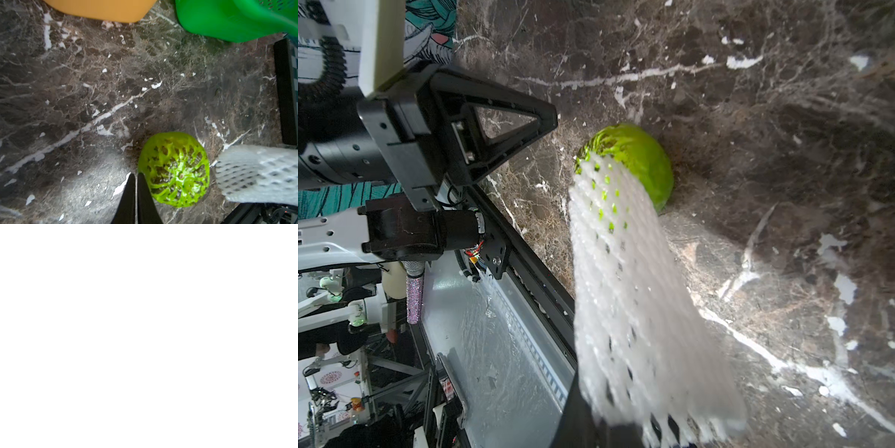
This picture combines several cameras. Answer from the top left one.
| pixel (77,180) depth (from camera) (mm) | 130 |
| depth to the green basket at pixel (173,168) (mm) | 119 |
| measured depth of pixel (58,90) (mm) | 125 |
| range to pixel (140,72) (mm) | 179 |
| estimated 3D distance, pixel (89,101) to the green basket at pixel (173,168) (mm) | 112 |
| depth of pixel (276,130) (mm) | 389 |
